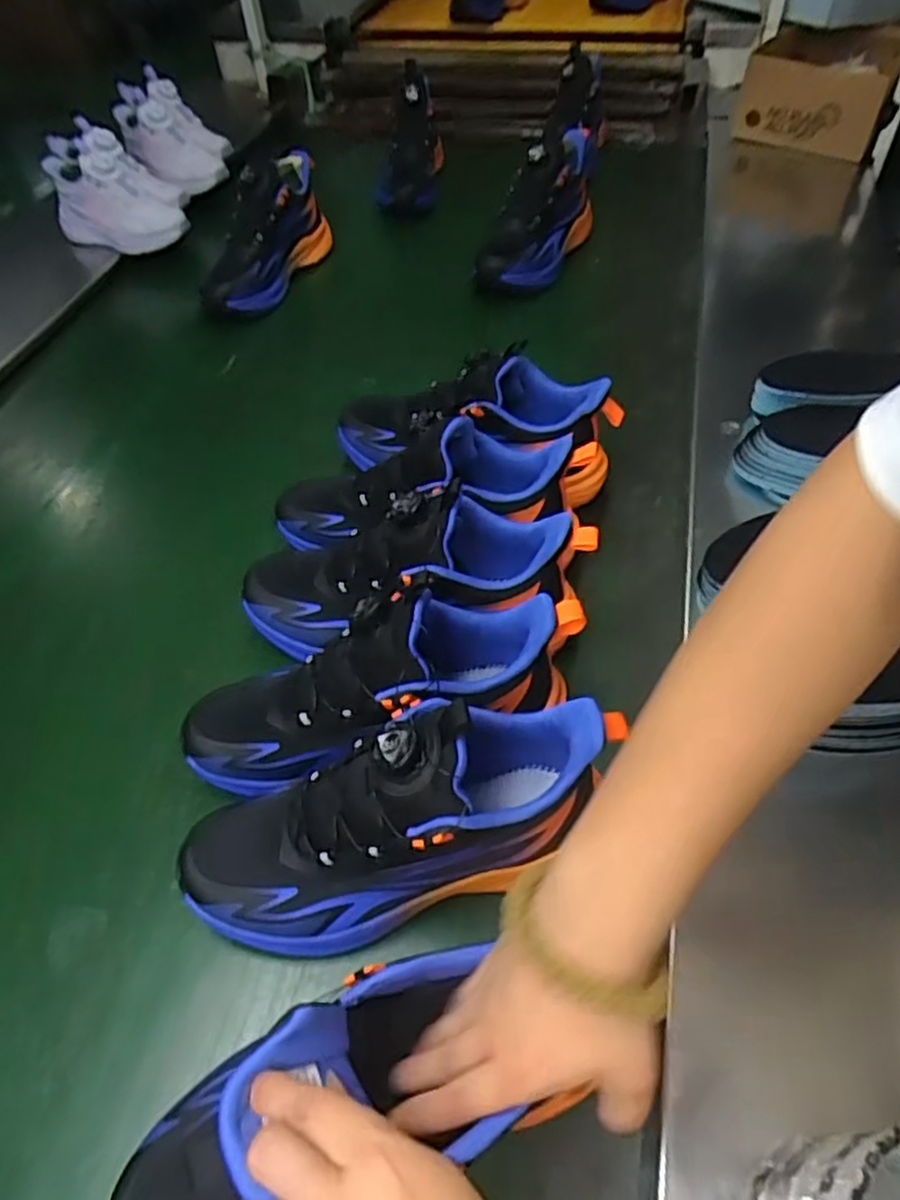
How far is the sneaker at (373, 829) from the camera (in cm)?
41.9
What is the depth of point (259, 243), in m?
0.855
